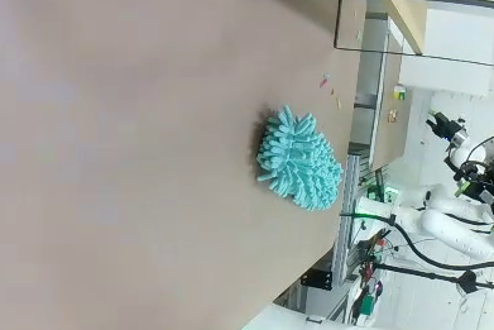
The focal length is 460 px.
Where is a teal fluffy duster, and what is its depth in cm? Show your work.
Pixel: (295, 154)
Endpoints: (291, 195), (314, 117)
Span in the image = sqrt((314 - 291)**2 + (195 - 117)**2) = 81 px
Real span ~ 11.6 cm
Distance = focal length * real span / span in the image = 460 * 11.6 / 81 = 65.9 cm
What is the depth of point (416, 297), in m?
2.81
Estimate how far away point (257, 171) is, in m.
0.59
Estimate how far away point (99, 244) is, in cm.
33.4
